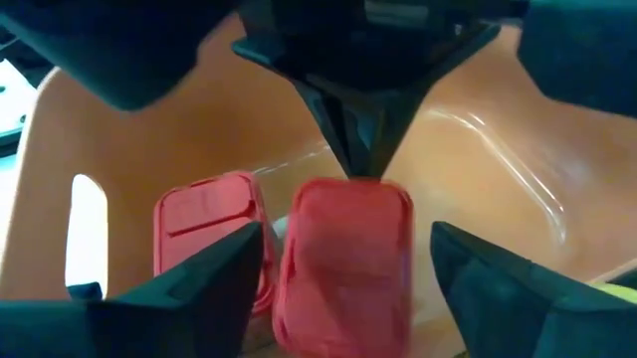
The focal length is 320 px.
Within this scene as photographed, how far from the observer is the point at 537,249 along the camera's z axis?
19.4 cm

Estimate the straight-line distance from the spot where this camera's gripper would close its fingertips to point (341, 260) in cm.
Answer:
1.1

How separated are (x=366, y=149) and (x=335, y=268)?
0.146 feet

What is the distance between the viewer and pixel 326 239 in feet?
0.393

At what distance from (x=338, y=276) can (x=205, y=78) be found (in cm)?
13.9

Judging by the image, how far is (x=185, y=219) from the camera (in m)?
0.133

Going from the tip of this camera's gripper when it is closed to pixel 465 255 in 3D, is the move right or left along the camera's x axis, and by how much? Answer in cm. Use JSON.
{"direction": "right", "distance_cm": 2.7}

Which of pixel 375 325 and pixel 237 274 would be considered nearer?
pixel 237 274

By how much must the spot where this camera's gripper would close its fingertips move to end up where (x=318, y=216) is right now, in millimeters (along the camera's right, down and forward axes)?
(-11, -6, 14)

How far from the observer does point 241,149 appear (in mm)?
228

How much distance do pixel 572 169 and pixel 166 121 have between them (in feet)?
0.807

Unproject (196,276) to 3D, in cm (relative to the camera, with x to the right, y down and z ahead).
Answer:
(-2.6, 2.0, 6.6)

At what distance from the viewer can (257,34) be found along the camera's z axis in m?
0.096

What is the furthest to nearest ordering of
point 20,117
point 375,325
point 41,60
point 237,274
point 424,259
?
point 20,117
point 41,60
point 424,259
point 375,325
point 237,274

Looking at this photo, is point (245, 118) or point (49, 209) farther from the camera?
point (245, 118)

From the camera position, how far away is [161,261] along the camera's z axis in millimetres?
125

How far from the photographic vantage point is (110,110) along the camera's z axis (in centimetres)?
16.0

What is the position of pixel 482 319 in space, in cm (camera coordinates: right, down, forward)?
(3.9, 3.3, 7.8)

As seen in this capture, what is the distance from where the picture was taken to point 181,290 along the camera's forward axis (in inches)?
2.39

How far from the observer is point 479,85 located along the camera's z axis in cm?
23.4

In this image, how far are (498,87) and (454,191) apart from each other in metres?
0.079

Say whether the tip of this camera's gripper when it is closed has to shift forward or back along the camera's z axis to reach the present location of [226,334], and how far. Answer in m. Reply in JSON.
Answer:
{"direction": "back", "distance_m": 0.036}

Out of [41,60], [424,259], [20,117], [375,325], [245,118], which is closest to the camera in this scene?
[375,325]

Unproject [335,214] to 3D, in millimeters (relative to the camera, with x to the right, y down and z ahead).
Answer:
(6, 12, 124)

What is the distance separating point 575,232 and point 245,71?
0.724 feet

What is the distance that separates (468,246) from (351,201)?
1.94 inches
